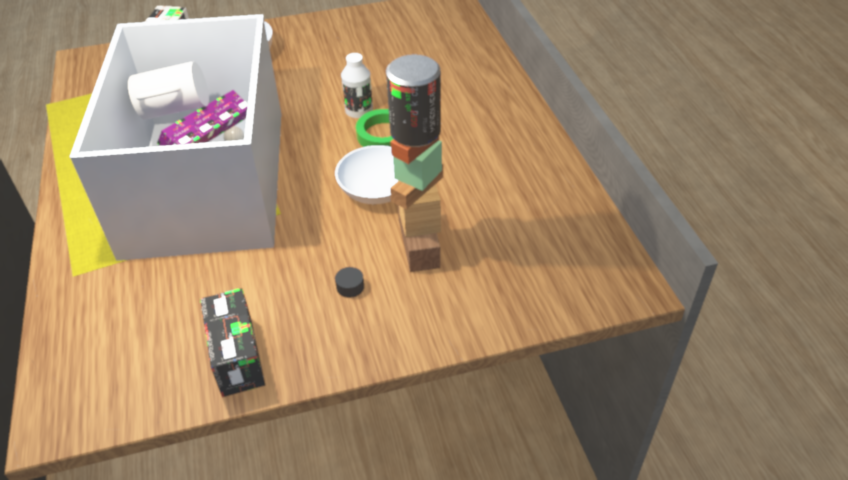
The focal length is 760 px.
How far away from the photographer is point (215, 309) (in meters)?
1.092

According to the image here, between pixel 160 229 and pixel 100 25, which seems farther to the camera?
pixel 100 25

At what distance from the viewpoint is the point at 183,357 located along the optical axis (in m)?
1.123

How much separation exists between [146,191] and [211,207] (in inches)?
3.90

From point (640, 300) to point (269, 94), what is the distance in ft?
2.432

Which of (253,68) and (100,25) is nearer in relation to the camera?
(253,68)

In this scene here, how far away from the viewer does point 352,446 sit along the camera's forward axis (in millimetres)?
1794

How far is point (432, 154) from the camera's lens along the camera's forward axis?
44.40 inches

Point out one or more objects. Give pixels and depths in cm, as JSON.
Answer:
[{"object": "can", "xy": [414, 100], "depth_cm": 102.4}, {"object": "cap", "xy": [349, 282], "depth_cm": 118.8}]

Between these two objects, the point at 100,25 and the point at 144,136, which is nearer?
the point at 144,136

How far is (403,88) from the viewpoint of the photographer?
1013 mm

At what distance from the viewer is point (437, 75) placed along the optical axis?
3.353ft

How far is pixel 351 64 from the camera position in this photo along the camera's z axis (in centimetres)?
145.8

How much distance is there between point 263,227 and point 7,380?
822mm

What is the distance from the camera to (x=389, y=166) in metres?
1.398

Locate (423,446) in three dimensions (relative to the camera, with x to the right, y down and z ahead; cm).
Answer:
(-0.1, 48.6, 179.1)

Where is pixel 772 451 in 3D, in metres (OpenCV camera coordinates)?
(0.807, 0.490, 1.765)

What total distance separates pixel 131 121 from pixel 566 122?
81.0 cm
